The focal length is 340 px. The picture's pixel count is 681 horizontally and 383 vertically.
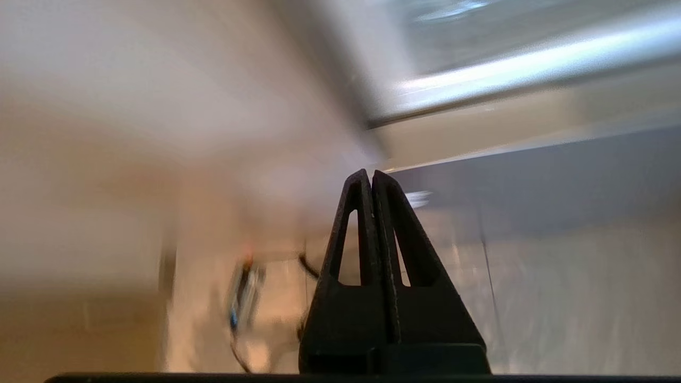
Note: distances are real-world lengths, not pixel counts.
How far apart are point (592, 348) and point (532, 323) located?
0.505 ft

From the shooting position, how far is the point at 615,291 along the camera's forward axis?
0.925 metres

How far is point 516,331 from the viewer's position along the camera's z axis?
3.339ft

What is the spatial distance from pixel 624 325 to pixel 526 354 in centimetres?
26.3

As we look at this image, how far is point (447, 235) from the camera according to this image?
1103 mm

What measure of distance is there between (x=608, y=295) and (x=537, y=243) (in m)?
0.214

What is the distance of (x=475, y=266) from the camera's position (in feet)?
3.469

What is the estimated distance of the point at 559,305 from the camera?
38.73 inches

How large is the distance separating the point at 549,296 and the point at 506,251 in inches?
6.61

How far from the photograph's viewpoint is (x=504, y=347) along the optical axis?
1026 mm

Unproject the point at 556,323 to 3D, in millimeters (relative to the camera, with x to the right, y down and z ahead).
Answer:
(621, 385, 986)

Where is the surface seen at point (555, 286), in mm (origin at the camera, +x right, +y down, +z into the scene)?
(613, 278, 980)

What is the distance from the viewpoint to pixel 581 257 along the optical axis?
96.7cm

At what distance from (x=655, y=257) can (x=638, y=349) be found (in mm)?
250

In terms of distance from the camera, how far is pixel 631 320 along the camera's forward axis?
91.7 centimetres

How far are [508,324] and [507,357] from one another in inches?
3.79

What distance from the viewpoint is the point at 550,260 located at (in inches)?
39.07

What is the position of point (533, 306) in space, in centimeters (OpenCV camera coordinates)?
(56.8, 34.3, 101.1)
